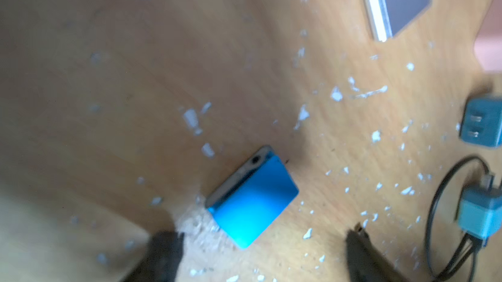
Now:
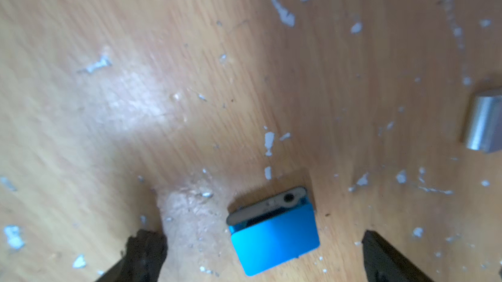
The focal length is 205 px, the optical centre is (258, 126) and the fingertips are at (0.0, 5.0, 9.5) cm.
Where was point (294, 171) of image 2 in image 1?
[233, 136]
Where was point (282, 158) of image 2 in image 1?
[214, 129]
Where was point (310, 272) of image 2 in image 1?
[299, 220]
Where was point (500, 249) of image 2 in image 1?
[450, 117]
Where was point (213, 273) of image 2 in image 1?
[206, 270]
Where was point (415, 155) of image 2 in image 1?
[338, 69]
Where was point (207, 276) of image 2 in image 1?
[202, 276]
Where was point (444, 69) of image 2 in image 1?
out of view
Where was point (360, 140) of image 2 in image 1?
[280, 78]
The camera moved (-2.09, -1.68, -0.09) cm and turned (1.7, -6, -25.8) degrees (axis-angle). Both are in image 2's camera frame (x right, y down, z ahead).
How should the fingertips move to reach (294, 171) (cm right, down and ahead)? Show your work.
In image 1: (233, 136)
Lens distortion: small
Corrected for the turn = (233, 136) rotated by (-1.7, 6, 25.8) degrees = (251, 135)
Shift in x = 251 − 294 = -43 px
Pixels from centre = 251 − 258 = -7 px
Depth = (focal length × move right − pixels from centre × move ahead) / shift = (205 × (-2.09) − (-7) × (-0.09)) / (-43) = (-428.45 − 0.63) / (-43) = -429.08 / (-43) = 10.0 cm
Right of the camera ≈ 1.8 cm
Down from the camera ≈ 2.0 cm
From the fingertips = (right, down, depth) − fingertips = (1.8, 2.0, 10.0) − (0.0, 5.0, 9.5) = (1.8, -3.0, 0.5) cm
Between the fingers? no
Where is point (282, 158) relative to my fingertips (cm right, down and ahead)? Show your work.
In image 1: (214, 129)
Lens distortion: small
Corrected for the turn = (214, 129) rotated by (-1.7, 6, 25.8) degrees = (237, 120)
Shift in x = 237 − 282 = -45 px
Pixels from centre = 237 − 258 = -21 px
Depth = (focal length × move right − pixels from centre × move ahead) / shift = (205 × (-2.09) − (-21) × (-0.09)) / (-45) = (-428.45 − 1.89) / (-45) = -430.34 / (-45) = 9.6 cm
Right of the camera = (x − centre x) × depth / focal length = (282 − 258) × 9.6 / 205 = 1.1 cm
Down from the camera = (y − centre y) × depth / focal length = (158 − 126) × 9.6 / 205 = 1.5 cm
From the fingertips = (right, down, depth) − fingertips = (1.1, 1.5, 9.6) − (0.0, 5.0, 9.5) = (1.1, -3.5, 0.1) cm
Between the fingers? no
